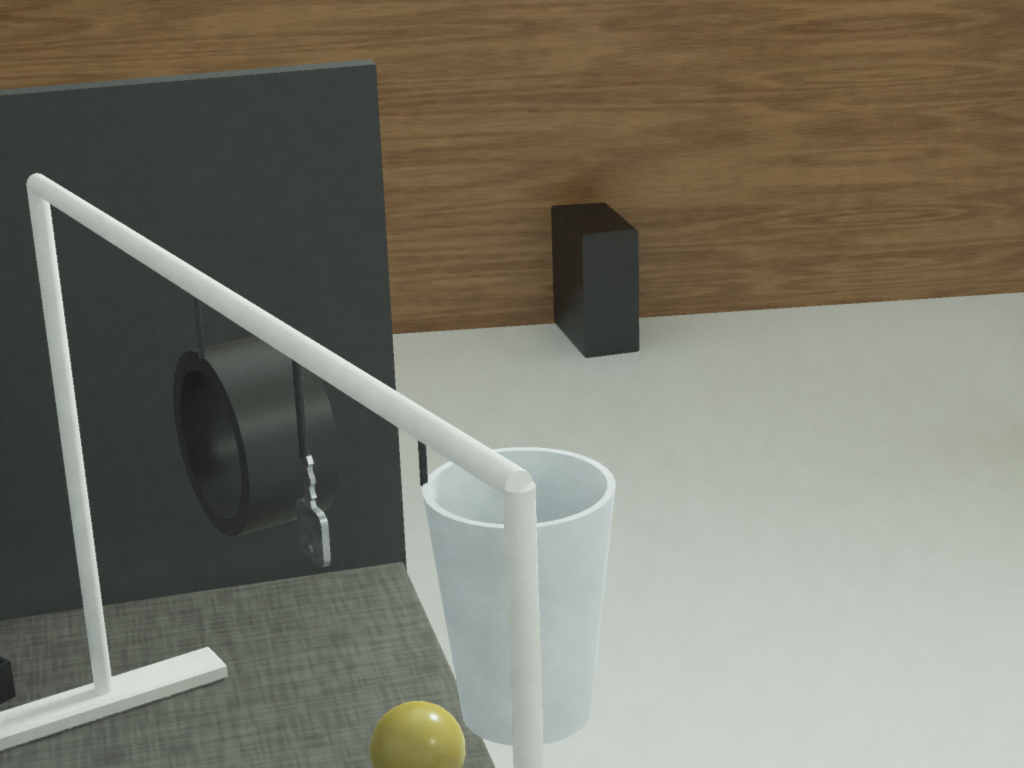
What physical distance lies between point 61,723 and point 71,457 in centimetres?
17.6

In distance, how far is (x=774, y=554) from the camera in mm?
2822

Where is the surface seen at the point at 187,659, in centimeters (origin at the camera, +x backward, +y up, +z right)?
(-120.8, -18.5, -21.8)

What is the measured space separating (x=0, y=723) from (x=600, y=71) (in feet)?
8.938

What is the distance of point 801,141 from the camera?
377.7cm

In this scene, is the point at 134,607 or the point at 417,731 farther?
the point at 134,607

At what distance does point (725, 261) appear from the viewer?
3855mm

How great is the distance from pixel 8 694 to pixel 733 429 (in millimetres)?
2231

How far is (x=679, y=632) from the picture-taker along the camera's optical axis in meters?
2.602

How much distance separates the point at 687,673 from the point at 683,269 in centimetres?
150.7

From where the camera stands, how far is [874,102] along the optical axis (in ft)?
12.345

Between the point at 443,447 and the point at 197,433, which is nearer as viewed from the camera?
the point at 443,447

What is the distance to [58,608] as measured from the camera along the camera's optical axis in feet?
4.430

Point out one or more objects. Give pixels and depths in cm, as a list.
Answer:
- key (312, 520): 80.3 cm

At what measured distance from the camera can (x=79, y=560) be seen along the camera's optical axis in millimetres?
1135

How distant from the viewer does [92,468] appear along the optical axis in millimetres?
1319

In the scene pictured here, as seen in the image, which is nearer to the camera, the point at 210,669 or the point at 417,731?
the point at 417,731

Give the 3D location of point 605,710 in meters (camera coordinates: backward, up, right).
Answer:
(-2.413, -0.437, 0.125)
